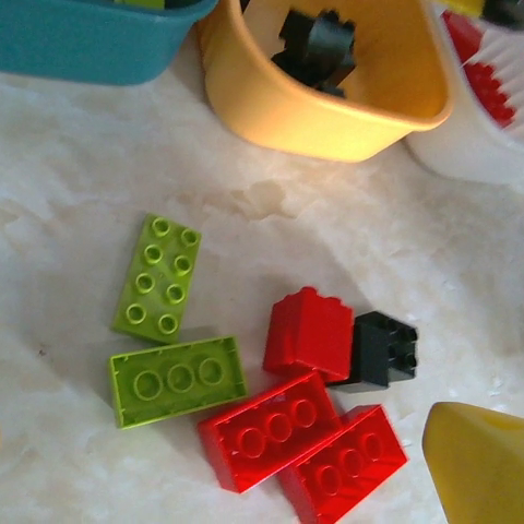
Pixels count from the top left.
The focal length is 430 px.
### If this photo were flipped horizontally, which side would the lime green lego at column 168, row 381 be on, right or left?
right

### Which side, right or left, should the arm veer to deliberately nudge the lime green lego at column 168, row 381?
left

